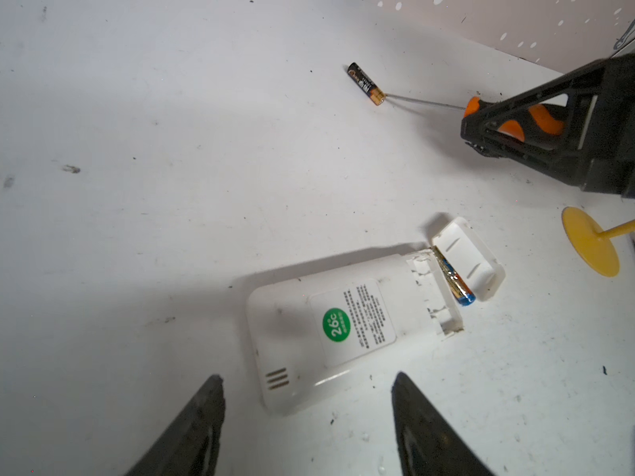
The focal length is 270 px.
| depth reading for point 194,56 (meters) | 0.19 |
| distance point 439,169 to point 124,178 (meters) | 0.24 |
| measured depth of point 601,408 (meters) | 0.20 |
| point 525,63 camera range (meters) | 0.46 |
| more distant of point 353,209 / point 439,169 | point 439,169 |
